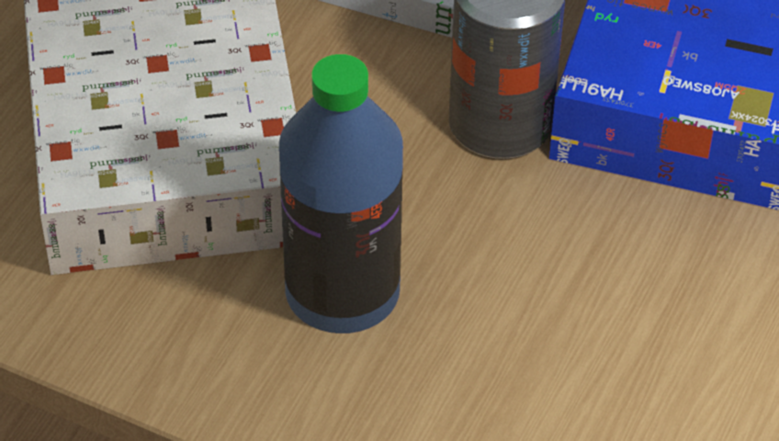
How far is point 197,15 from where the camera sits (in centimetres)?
134.8

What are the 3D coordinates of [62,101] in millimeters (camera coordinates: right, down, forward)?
(-197, -72, 1300)

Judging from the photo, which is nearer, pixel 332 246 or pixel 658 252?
pixel 332 246

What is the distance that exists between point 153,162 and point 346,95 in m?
0.18

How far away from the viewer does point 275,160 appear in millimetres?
1271

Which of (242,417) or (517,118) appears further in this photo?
(517,118)

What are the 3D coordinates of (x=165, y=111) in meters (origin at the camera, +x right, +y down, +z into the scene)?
(-0.134, -0.065, 1.295)

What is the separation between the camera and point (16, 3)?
1.44 meters

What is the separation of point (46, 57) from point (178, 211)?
5.64 inches

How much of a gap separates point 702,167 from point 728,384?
147 millimetres

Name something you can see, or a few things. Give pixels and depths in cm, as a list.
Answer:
- box (156, 128): 128.6 cm

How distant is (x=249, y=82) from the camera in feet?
4.30

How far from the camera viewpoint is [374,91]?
1386 mm

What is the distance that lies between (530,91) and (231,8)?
0.652ft

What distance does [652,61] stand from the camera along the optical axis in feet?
4.34

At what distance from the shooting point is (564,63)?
1404mm

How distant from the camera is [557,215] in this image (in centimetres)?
132.0
